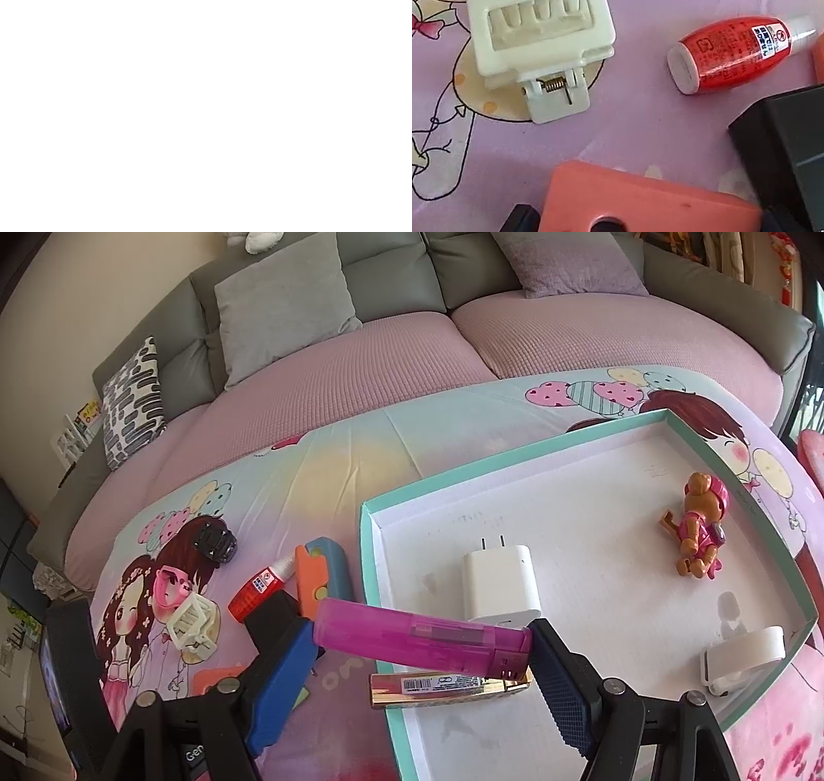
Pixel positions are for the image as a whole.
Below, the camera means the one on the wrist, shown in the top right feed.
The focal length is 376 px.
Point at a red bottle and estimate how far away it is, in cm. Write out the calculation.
Location: (727, 54)
Edge pixels: (733, 18), (751, 80)
Size in pixels = sqrt((751 - 733)^2 + (80 - 18)^2) = 65 px
True size: about 2.6 cm
Depth = focal length * true size / size in pixels = 376 * 2.6 / 65 = 15.0 cm
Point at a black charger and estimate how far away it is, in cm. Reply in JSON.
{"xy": [807, 164], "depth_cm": 11.8}
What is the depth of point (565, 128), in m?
0.134
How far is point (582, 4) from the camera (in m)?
0.128
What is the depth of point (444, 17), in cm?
14.6
